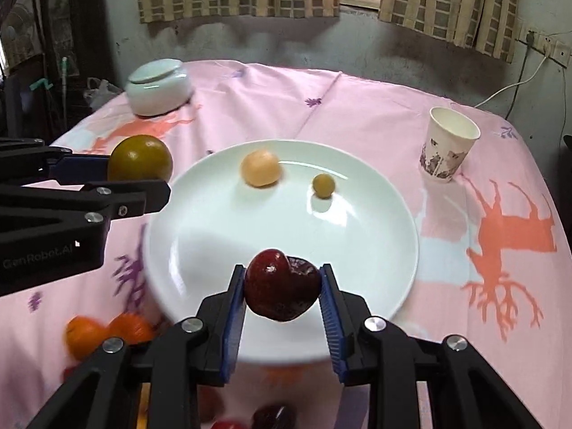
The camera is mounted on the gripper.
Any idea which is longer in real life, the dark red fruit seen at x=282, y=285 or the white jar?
the white jar
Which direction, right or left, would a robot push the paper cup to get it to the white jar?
left
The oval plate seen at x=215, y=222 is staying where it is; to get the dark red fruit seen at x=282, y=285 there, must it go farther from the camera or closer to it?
farther
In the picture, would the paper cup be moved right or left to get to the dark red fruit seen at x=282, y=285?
left
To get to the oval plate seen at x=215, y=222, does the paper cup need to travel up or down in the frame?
down
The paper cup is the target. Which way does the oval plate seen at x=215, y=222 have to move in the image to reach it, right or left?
right
